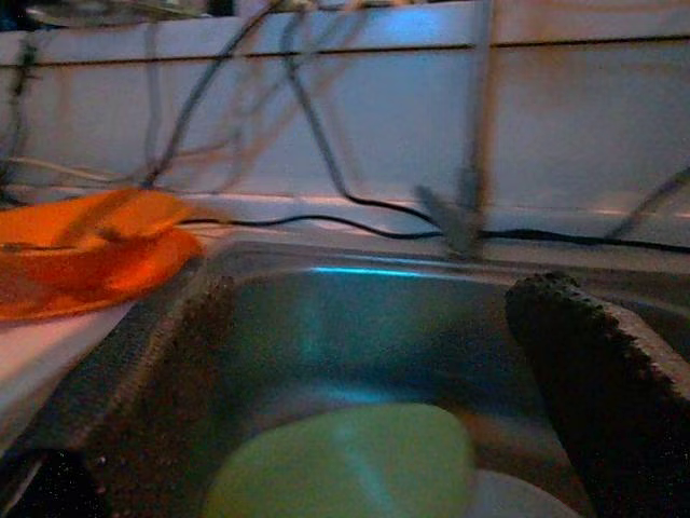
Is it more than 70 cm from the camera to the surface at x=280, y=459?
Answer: no
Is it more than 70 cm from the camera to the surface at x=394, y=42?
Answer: no
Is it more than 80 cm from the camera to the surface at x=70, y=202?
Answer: no
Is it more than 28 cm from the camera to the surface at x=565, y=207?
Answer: yes
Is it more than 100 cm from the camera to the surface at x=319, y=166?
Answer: no
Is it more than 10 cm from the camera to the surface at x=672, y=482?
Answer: no
